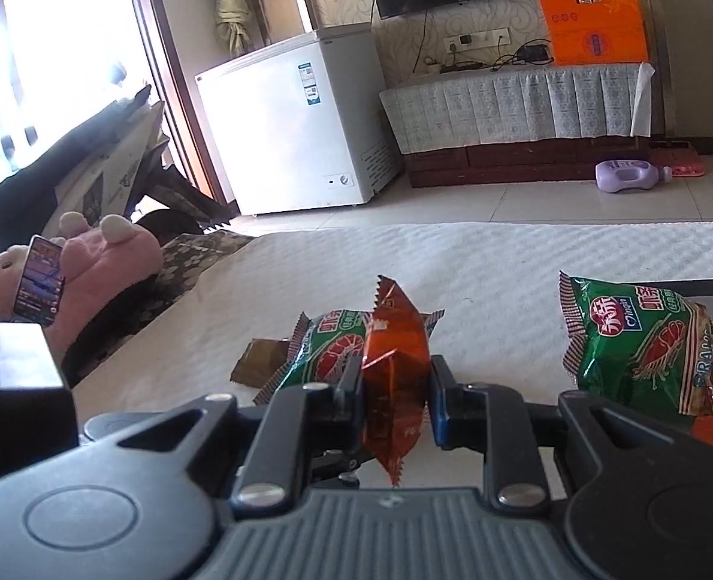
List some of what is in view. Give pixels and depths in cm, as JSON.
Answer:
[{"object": "pink plush", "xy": [91, 262], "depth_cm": 62.9}, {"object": "orange snack packet", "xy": [395, 363], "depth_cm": 11.6}, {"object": "white freezer", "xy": [290, 129], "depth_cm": 200.9}]

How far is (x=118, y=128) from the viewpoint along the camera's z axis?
1146 millimetres

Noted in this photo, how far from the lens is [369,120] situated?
2048 millimetres

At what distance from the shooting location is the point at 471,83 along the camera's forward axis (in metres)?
1.68

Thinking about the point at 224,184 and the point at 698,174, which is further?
the point at 224,184

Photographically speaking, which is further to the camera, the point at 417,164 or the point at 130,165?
the point at 417,164

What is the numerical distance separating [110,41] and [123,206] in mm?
1487

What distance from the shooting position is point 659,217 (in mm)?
1267

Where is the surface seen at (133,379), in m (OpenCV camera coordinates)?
(-0.275, 0.113, 0.492)

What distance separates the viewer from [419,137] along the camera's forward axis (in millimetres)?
1966

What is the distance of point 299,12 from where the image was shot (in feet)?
7.25

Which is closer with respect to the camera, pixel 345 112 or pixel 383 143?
pixel 345 112

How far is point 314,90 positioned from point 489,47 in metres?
0.91

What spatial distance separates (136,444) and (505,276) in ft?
1.43

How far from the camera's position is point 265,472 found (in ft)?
0.21

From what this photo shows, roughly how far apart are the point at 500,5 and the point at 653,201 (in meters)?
1.21

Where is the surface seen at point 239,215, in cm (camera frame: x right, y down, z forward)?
(-70.4, -44.1, 258.2)

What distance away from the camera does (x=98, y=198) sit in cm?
107.0
